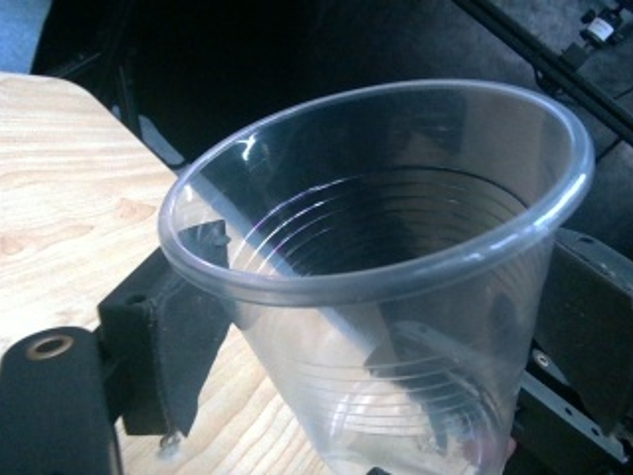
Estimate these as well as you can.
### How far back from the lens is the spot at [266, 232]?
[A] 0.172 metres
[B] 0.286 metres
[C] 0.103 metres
C

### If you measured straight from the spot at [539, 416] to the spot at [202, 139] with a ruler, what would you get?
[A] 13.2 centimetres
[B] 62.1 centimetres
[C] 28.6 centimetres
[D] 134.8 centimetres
D

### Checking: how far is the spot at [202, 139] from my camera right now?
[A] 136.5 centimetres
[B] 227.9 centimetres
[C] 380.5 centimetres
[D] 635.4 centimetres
A

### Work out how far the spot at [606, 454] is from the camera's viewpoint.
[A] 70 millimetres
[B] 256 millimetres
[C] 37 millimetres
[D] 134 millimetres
D

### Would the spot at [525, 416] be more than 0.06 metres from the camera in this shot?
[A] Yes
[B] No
A

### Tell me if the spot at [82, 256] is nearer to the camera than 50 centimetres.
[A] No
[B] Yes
B

